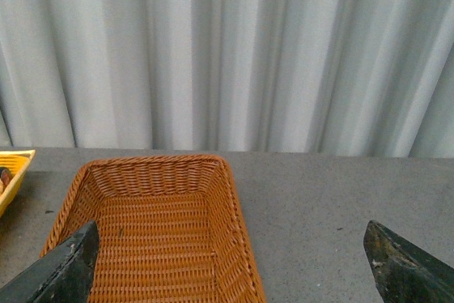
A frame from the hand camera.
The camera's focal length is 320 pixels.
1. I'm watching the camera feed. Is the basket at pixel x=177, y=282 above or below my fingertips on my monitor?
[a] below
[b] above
[a]
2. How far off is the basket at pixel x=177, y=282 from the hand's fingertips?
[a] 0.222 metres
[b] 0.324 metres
[b]
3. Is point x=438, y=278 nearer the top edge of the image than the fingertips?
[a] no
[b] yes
[a]
